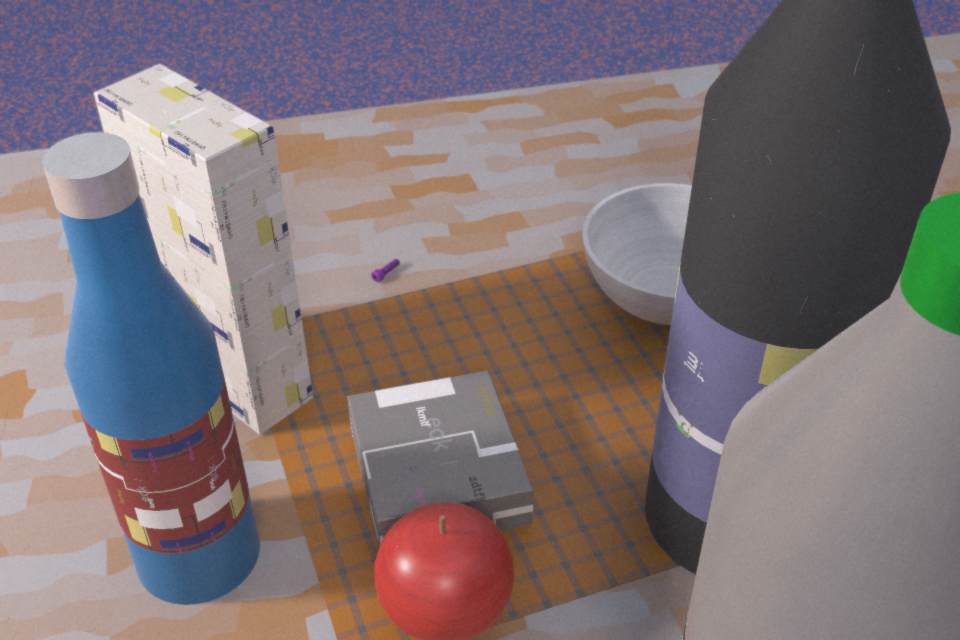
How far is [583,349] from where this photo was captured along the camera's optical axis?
653mm

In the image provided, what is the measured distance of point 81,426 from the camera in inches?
23.99

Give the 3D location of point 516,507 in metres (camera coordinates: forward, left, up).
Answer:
(0.544, -0.018, -0.092)

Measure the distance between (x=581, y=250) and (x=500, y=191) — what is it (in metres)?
0.085

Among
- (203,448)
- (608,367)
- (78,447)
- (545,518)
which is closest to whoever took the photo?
(203,448)

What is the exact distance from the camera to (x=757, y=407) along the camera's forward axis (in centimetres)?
28.2

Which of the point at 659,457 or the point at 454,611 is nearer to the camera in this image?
the point at 454,611

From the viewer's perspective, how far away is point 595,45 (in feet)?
8.402

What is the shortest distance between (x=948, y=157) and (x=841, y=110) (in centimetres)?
49.0

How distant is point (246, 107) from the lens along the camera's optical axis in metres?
2.360

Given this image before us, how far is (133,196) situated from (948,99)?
0.689 metres

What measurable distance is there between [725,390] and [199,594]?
26.1cm

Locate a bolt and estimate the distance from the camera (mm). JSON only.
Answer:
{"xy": [383, 271], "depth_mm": 700}

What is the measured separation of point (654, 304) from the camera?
2.054ft

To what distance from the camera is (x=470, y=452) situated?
55.5 centimetres

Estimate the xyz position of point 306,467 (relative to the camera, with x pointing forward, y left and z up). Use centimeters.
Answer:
(58.6, 9.2, -7.8)

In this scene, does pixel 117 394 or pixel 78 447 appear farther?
pixel 78 447

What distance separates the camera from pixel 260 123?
0.507 meters
